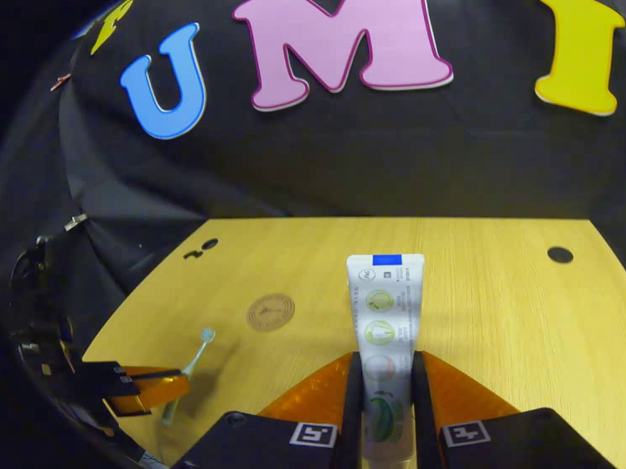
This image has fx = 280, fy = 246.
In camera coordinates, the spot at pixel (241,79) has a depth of 0.439 meters.
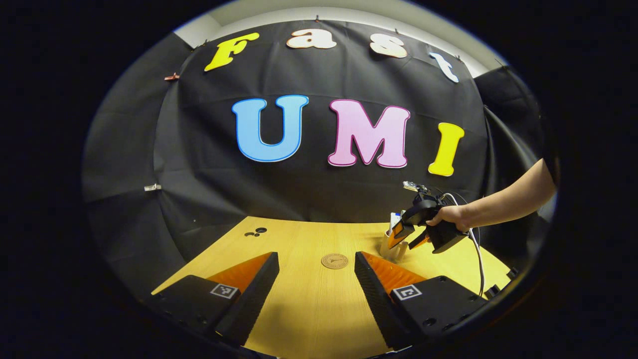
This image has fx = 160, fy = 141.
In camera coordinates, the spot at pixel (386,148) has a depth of 0.632 meters.
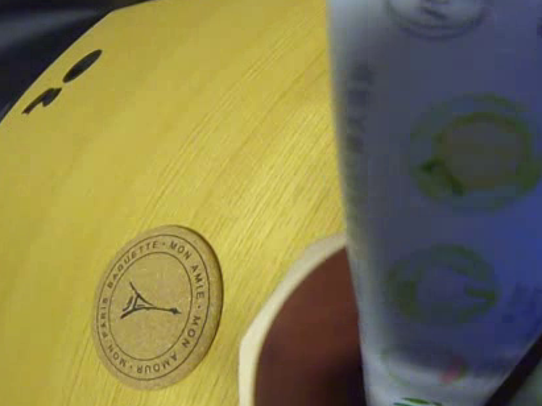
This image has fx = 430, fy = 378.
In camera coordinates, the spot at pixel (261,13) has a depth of 0.333 meters.
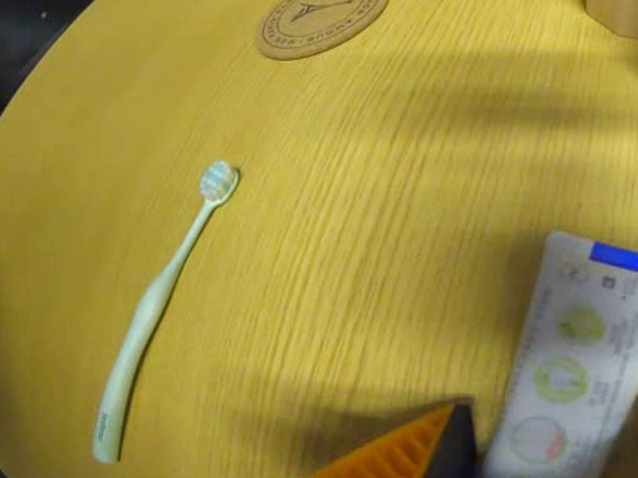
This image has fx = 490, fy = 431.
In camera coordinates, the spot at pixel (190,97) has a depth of 0.302 meters.
